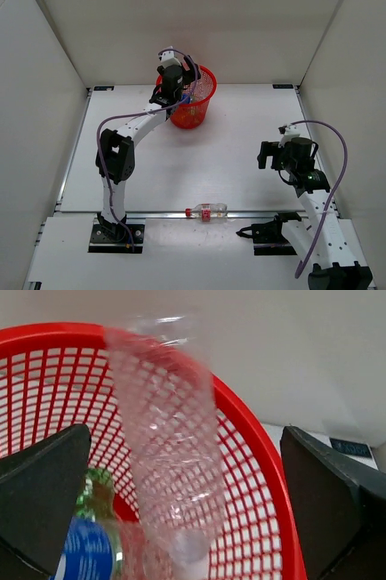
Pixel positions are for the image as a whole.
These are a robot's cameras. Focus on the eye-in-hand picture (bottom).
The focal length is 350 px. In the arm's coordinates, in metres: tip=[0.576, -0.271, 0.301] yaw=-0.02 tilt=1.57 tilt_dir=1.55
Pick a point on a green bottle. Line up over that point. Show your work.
Green bottle: pixel (99, 485)
Spot straight below the gripper: (90, 529)
Offset right in the image: about 0.015 m
Offset up in the image: about 0.063 m
Image right, in the arm's axes = (cos(yaw), sin(yaw)) = (cos(-0.02), sin(-0.02)) = (1.000, -0.020)
Image up, in the arm's axes = (-sin(yaw), cos(yaw)) = (0.020, 1.000)
Move = offset right * image right + offset up * image up = 0.015 * (1.000, -0.020) + 0.063 * (0.020, 1.000) = (0.016, 0.063) m
Target = tip + move = (0.576, -0.271) + (0.016, 0.063) = (0.592, -0.208) m
Length of the move = sqrt(0.016^2 + 0.063^2) = 0.065 m
Already lined up (within 0.02 m)? 0.065 >= 0.02, so no
